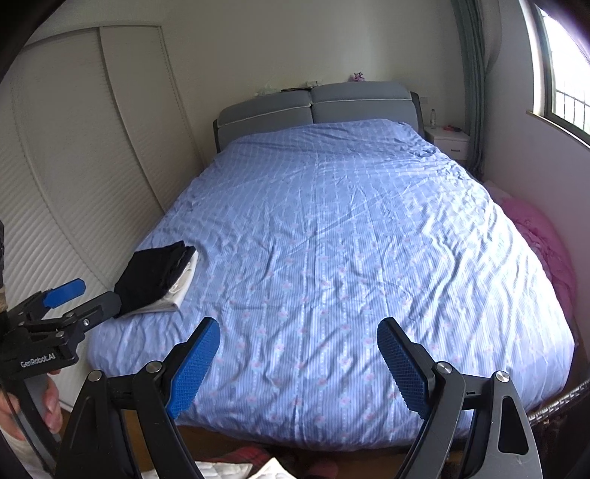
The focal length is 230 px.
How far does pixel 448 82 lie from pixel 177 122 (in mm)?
2767

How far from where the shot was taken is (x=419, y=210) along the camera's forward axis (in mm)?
790

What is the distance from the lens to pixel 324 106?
1.73 m

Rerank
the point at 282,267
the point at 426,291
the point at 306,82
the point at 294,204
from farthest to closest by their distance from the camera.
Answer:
the point at 306,82
the point at 294,204
the point at 282,267
the point at 426,291

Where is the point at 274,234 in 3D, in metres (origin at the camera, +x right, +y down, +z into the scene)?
(-0.074, -0.020, 0.836)

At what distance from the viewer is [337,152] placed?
4.405 feet

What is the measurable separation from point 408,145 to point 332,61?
1.18 m

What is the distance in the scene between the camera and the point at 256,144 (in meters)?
1.67

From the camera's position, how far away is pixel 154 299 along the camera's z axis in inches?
25.24

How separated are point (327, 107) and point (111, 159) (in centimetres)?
175.9

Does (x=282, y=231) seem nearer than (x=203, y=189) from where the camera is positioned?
Yes

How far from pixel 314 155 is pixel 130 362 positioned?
4.519 feet

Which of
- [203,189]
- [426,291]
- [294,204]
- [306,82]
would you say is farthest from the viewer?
[306,82]

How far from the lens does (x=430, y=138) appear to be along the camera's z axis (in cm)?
173.4

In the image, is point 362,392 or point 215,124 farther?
point 215,124

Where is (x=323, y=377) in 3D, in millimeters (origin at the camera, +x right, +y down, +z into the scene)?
(62, 300, 439)

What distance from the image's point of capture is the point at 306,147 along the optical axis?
57.41 inches

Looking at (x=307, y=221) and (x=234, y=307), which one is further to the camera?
(x=307, y=221)

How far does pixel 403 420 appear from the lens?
0.33m

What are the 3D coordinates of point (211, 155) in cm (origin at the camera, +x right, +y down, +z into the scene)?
(-93.8, -95.9, 238.0)

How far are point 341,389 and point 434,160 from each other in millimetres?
1262

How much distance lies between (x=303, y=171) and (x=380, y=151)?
512 millimetres

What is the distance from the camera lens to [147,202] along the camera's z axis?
164.5 cm
